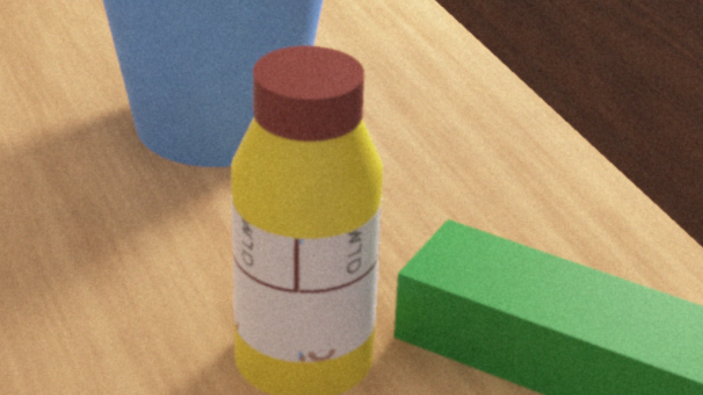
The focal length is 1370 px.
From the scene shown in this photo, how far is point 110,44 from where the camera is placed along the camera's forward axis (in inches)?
23.22

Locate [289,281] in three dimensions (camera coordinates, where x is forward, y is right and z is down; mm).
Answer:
(382, -17, 23)

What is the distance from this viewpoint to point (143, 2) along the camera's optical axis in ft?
1.534

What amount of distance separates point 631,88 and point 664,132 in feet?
0.151

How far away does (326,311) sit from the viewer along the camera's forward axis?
0.389m

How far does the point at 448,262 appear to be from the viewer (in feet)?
1.387

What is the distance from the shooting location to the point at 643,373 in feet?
1.273

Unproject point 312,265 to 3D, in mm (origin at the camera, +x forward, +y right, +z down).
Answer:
(379, -11, 19)

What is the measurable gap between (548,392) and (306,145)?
0.111m

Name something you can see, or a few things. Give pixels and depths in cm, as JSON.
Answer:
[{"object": "cup", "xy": [205, 19], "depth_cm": 46.6}, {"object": "block", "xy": [574, 334], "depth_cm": 39.5}, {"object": "bottle", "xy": [306, 227], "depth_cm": 37.2}]

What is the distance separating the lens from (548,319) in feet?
1.315

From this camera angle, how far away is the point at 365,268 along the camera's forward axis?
1.280ft

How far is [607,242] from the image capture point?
1.572ft
